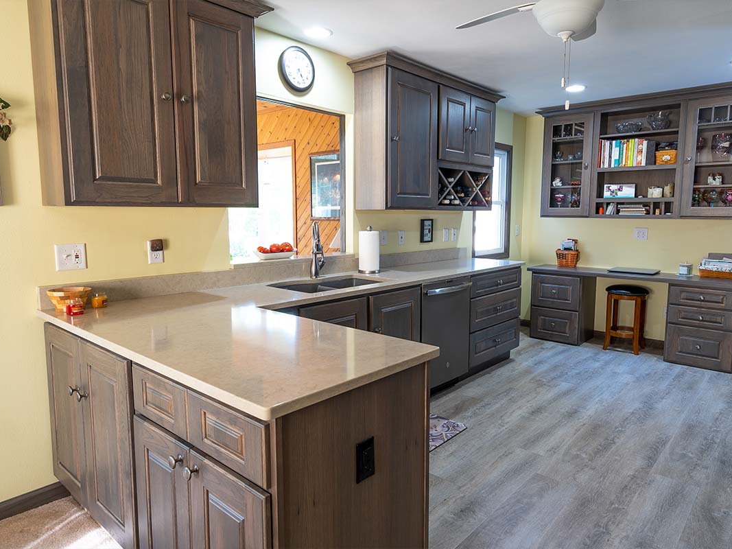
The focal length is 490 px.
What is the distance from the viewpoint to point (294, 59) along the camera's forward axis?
10.2 feet

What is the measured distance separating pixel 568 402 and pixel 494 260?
155 cm

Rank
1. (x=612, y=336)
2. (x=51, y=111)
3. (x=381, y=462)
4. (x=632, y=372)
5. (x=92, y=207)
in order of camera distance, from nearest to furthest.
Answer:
1. (x=381, y=462)
2. (x=51, y=111)
3. (x=92, y=207)
4. (x=632, y=372)
5. (x=612, y=336)

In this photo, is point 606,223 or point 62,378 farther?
point 606,223

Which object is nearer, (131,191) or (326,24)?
(131,191)

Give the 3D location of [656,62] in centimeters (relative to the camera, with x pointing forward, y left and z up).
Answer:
(351, -211, 153)

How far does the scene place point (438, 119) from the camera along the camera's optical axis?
12.5 ft

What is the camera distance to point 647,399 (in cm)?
353

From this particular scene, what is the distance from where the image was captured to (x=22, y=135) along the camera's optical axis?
6.92 feet

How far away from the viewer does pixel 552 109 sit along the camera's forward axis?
5033 mm

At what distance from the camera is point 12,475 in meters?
2.23

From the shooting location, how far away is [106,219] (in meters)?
2.38

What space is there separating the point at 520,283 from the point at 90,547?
362 cm

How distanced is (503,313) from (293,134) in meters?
2.61

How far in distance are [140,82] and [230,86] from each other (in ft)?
1.44

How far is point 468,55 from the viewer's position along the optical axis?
3.40 m

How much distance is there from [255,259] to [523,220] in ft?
12.2

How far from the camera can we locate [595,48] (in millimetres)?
3213

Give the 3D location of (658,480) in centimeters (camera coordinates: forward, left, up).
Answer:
(245, -148, -105)

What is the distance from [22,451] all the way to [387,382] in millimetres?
1861

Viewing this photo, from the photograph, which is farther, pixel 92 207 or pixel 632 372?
pixel 632 372

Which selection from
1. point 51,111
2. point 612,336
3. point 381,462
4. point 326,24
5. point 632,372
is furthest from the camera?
point 612,336

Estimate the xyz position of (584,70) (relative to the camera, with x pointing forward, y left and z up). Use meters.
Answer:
(3.72, -1.67, 1.56)
